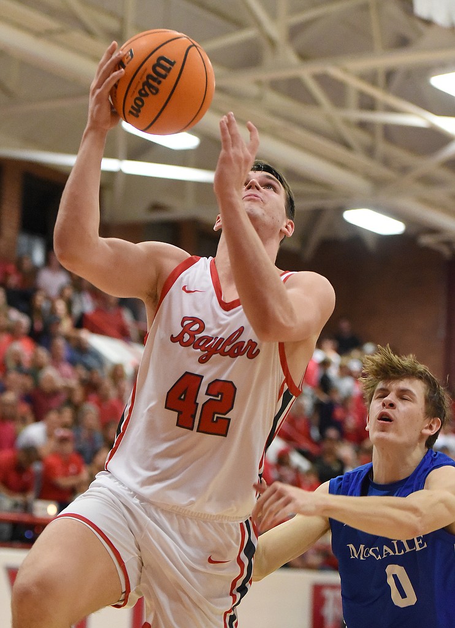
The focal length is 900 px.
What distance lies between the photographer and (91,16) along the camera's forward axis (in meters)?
12.7

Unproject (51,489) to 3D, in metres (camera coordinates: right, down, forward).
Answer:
(-1.54, 1.54, 7.92)

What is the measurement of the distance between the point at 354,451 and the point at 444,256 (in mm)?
9668

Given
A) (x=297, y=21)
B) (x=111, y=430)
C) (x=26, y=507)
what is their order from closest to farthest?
(x=26, y=507), (x=111, y=430), (x=297, y=21)

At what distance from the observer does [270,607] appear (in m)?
7.74

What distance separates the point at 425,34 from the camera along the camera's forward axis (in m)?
12.4

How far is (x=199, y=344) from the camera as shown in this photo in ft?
10.4

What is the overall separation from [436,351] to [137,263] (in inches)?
752

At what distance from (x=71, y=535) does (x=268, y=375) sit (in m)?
0.86

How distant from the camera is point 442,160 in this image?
14.0 m

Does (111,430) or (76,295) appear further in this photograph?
(76,295)

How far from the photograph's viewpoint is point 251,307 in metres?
2.77

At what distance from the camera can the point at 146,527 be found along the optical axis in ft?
10.0

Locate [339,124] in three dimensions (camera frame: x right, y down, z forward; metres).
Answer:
(1.82, -3.08, 14.70)

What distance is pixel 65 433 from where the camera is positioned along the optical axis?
8.38m

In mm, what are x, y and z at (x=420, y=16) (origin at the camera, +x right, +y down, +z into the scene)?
(1816, -2788, 8461)

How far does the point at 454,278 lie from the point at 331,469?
1133 centimetres

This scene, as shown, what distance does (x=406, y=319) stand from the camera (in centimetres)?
2209

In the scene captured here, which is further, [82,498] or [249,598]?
[249,598]

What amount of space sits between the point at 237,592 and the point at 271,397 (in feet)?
2.37

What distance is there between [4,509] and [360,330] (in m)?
16.5

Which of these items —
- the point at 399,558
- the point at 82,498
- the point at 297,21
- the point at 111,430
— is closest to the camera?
the point at 82,498

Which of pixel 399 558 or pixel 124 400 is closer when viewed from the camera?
pixel 399 558
